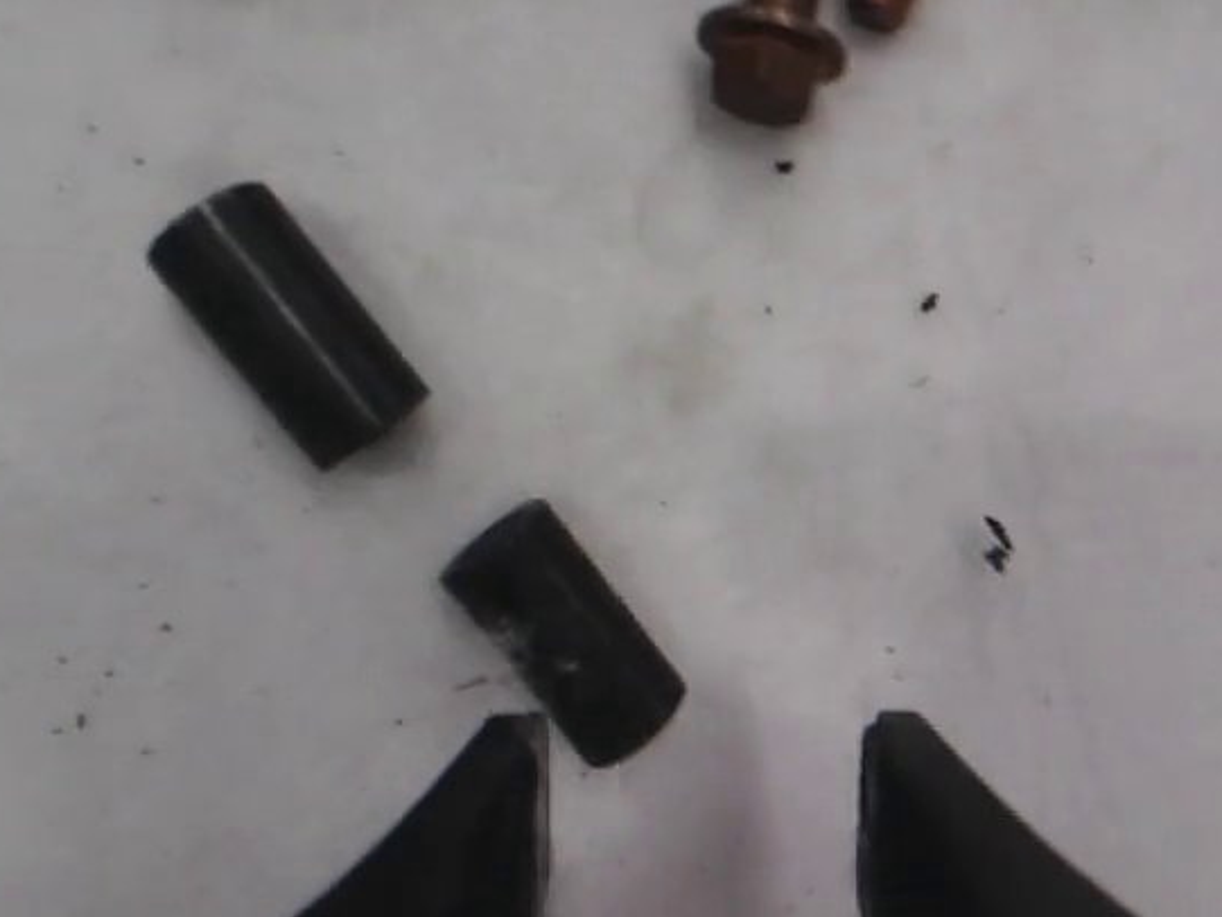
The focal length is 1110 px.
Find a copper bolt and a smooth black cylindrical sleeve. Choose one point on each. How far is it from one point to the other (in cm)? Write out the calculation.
Copper bolt: at (868, 5), depth ≈ 15.3 cm
Smooth black cylindrical sleeve: at (236, 258), depth ≈ 13.6 cm
Offset across the image ≈ 8.8 cm
Depth offset = 15.3 - 13.6 = 1.7 cm
Distance = sqrt(offset across the image^2 + depth offset^2) = sqrt(8.8^2 + 1.7^2) = 9.0 cm
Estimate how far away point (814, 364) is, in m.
0.165
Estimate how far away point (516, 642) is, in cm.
15.0
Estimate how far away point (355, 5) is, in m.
0.148
